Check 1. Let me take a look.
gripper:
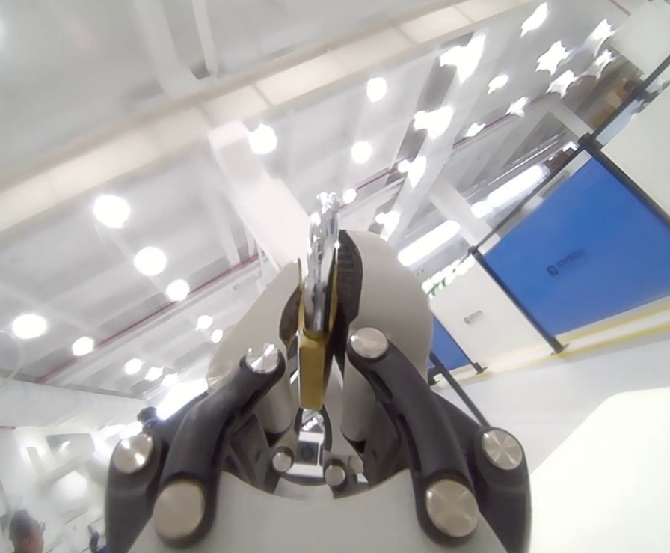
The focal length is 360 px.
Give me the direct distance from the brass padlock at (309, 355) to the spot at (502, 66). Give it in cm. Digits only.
703
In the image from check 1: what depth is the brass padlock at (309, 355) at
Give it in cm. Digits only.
16
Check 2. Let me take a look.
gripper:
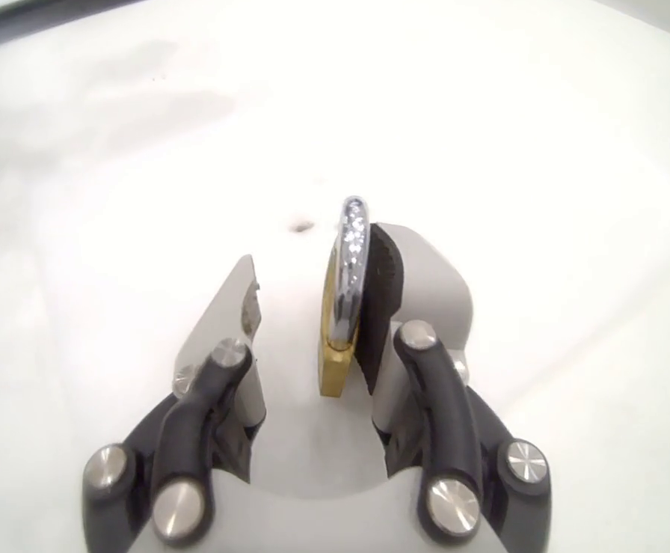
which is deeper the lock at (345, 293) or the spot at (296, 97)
spot at (296, 97)
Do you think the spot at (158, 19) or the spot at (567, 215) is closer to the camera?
spot at (567, 215)
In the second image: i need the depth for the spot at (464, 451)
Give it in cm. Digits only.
6
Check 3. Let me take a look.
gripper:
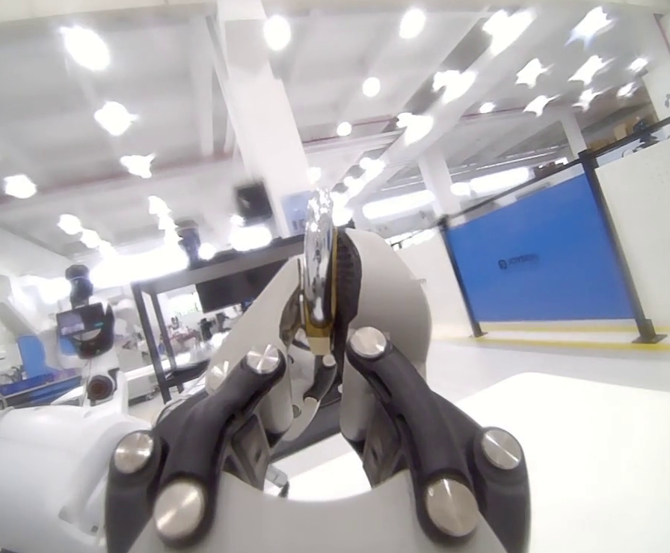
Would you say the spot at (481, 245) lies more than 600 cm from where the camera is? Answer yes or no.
No
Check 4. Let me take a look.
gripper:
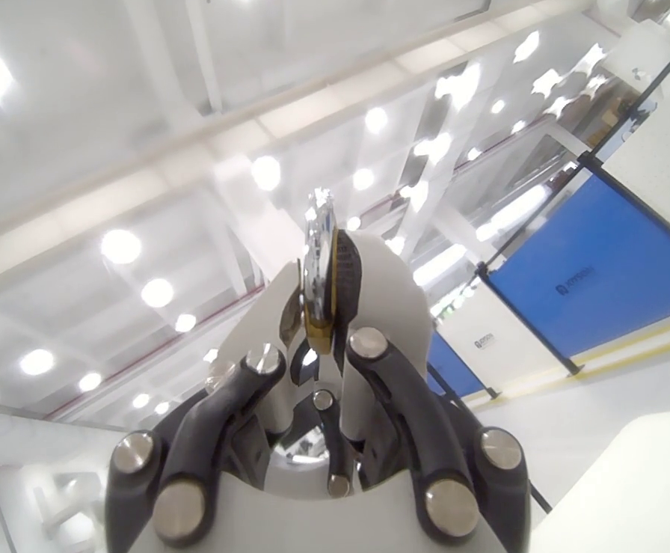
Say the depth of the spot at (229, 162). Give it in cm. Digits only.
385
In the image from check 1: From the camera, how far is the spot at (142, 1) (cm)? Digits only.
313
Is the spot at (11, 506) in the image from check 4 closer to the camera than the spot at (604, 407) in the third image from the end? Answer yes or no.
No
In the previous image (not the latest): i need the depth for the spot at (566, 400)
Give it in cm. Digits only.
53
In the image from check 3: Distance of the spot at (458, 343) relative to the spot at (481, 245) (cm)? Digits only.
100
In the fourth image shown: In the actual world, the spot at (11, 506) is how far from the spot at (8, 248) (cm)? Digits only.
326
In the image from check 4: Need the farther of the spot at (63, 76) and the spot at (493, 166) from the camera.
spot at (493, 166)
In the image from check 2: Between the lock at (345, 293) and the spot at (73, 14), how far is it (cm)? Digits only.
119
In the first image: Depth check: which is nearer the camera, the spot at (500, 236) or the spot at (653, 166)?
spot at (653, 166)
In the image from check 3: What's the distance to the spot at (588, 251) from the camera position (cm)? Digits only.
233
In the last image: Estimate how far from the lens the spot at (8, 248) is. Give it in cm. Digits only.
333
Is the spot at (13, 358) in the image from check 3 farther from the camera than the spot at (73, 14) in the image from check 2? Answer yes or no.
Yes
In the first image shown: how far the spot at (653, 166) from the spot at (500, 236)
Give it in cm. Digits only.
130
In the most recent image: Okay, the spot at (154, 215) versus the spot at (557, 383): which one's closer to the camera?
spot at (557, 383)
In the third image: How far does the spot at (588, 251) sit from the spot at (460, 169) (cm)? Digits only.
461
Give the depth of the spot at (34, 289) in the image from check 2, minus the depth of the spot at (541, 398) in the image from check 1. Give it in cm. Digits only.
-245
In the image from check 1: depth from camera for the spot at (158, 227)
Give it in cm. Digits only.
472
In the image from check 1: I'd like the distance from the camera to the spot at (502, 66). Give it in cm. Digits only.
567
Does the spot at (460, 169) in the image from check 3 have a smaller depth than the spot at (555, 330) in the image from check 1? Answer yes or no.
No
